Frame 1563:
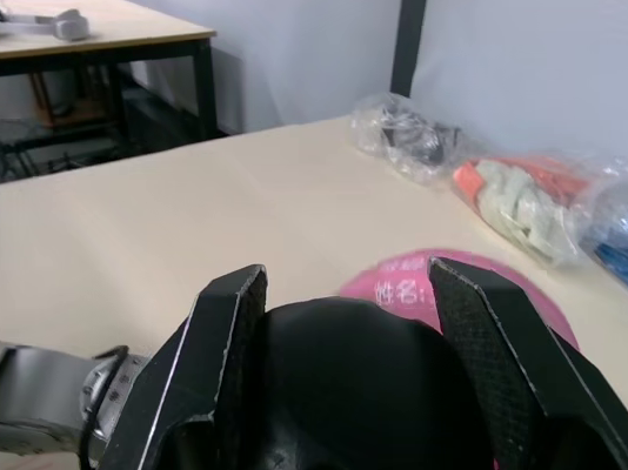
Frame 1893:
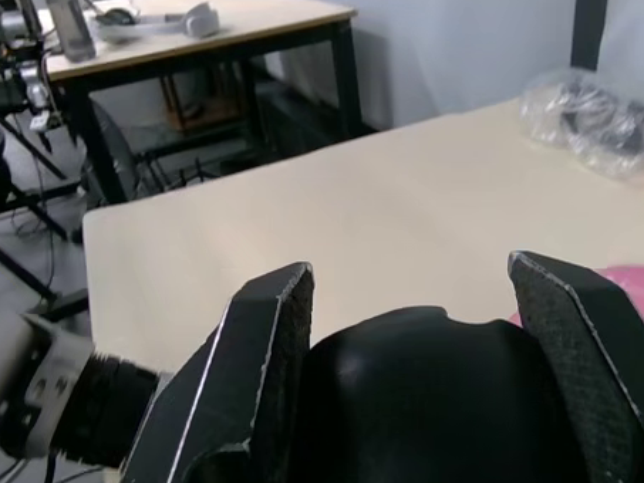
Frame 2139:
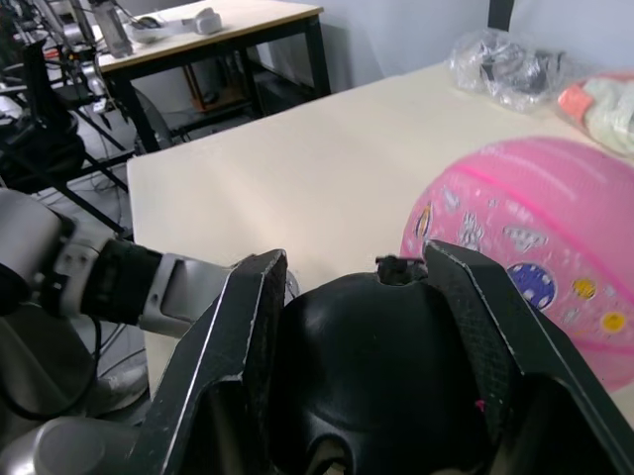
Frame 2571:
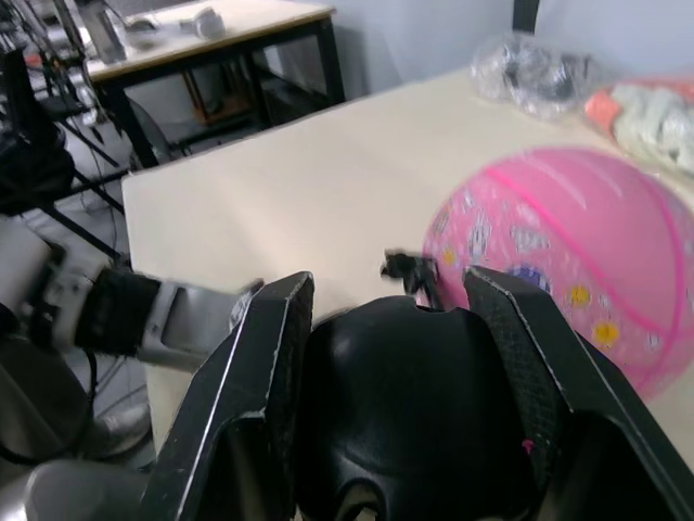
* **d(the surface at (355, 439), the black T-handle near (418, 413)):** 1.1 centimeters
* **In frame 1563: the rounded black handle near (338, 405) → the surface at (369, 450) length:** 0.8 centimeters
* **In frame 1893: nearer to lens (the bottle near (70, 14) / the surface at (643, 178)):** the surface at (643, 178)
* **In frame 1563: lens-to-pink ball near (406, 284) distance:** 27.9 centimeters
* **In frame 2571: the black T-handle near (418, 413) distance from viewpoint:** 6.9 centimeters
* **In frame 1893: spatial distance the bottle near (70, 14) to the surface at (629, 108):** 129.2 centimeters
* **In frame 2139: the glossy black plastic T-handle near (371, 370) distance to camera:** 7.1 centimeters
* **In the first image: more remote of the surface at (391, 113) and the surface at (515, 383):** the surface at (391, 113)
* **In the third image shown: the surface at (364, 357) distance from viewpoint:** 7.3 centimeters
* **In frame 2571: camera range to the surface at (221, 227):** 58.4 centimeters
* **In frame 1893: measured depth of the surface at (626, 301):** 7.0 centimeters
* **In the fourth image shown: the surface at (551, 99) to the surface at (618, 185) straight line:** 49.8 centimeters
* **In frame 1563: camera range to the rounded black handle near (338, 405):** 6.6 centimeters
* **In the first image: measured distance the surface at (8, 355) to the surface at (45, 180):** 54.2 centimeters
